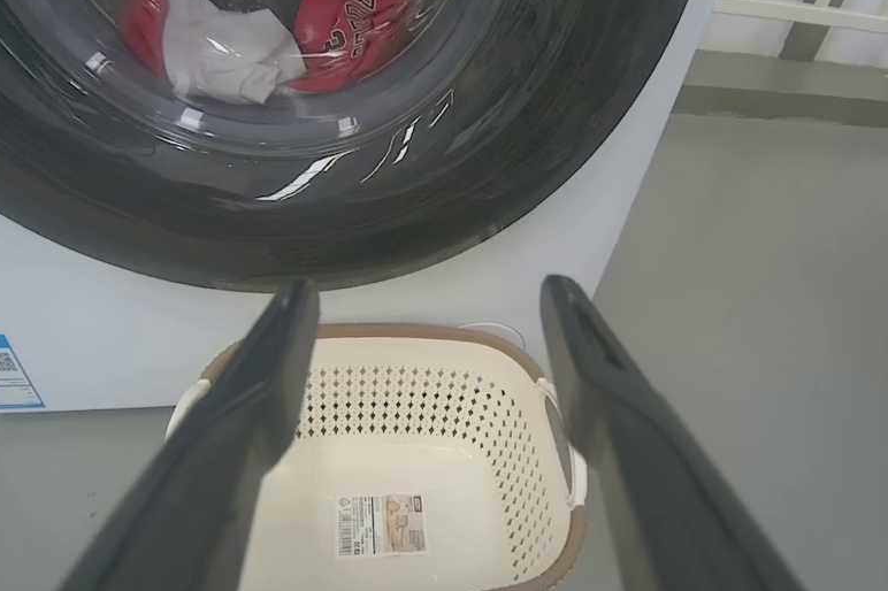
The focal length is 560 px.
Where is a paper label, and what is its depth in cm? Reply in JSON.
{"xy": [379, 519], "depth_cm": 52.8}
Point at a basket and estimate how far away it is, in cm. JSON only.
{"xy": [430, 436], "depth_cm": 59.2}
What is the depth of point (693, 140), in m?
1.272
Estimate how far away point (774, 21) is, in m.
1.558
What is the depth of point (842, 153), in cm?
131.9
